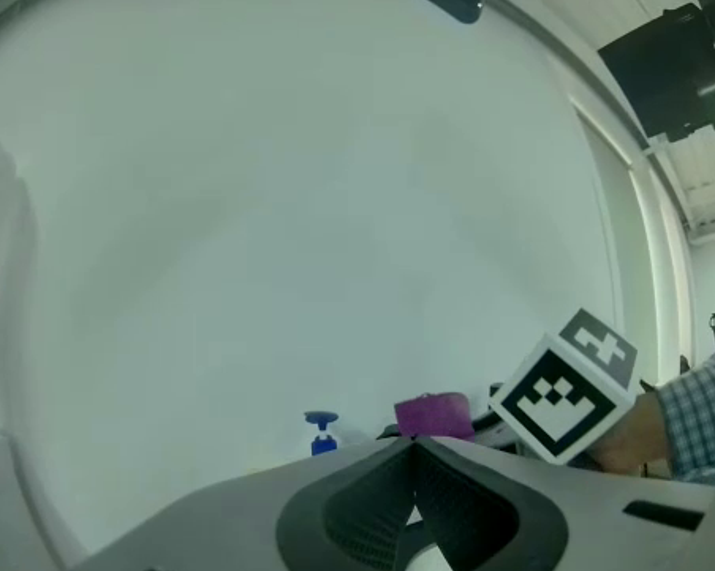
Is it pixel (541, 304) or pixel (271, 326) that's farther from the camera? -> Pixel (541, 304).
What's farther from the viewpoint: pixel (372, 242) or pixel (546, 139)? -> Pixel (546, 139).
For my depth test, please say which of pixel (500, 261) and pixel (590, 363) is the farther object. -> Pixel (500, 261).
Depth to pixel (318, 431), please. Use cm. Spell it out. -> Twenty-eight centimetres.
